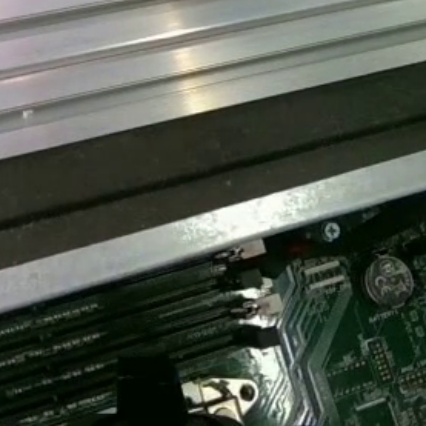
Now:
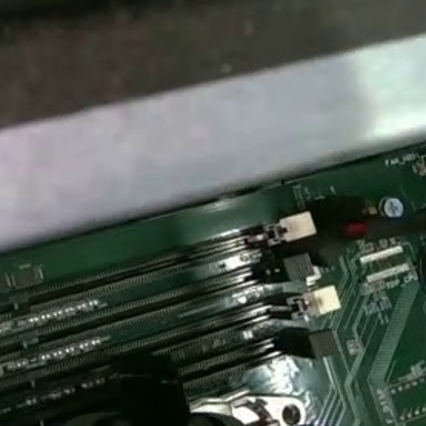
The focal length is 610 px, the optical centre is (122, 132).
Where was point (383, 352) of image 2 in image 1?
[321, 345]
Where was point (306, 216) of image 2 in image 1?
[259, 240]
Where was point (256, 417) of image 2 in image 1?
[218, 394]
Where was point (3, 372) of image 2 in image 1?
[25, 359]
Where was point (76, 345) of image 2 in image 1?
[81, 338]
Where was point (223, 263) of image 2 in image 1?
[194, 275]
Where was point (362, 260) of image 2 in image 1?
[306, 272]
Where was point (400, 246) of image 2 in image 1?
[337, 261]
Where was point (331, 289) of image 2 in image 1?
[277, 296]
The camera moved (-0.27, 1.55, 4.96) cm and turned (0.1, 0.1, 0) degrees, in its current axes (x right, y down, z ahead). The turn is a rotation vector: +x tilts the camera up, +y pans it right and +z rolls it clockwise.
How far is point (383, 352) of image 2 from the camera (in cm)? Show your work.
Same point in image 1: (321, 345)
Lens distortion: small
With the camera's turn undone = (321, 345) rotated by (-0.1, -0.1, 0) degrees = (320, 346)
Disparity in x = 320 - 383 = -63 px
Pixels from centre = 320 - 122 = 198 px
Depth = (focal length × move right - pixels from centre × move ahead) / disparity = (610 × (-0.27) - 198 × 4.96) / (-63) = (-164.7 - 982.08) / (-63) = -1146.78 / (-63) = 18.2 cm
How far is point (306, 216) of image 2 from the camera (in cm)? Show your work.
Same point in image 1: (259, 240)
Lens distortion: small
With the camera's turn undone = (259, 240) rotated by (-0.1, -0.1, 0) degrees = (258, 241)
Disparity in x = 258 - 306 = -48 px
Pixels from centre = 258 - 122 = 136 px
Depth = (focal length × move right - pixels from centre × move ahead) / disparity = (610 × (-0.27) - 136 × 4.96) / (-48) = (-164.7 - 674.56) / (-48) = -839.26 / (-48) = 17.5 cm
